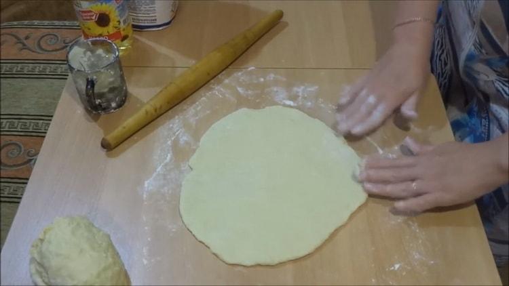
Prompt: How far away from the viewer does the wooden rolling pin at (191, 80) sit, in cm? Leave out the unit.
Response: 123.4

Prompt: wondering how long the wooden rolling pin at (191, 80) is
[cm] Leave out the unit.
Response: 37.3

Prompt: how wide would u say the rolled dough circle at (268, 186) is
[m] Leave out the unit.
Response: 0.280

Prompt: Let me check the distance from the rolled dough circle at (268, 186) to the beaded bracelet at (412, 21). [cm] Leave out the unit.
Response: 39.6

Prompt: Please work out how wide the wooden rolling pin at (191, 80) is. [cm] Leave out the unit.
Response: 3.6

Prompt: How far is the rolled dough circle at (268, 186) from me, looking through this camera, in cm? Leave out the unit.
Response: 113.4

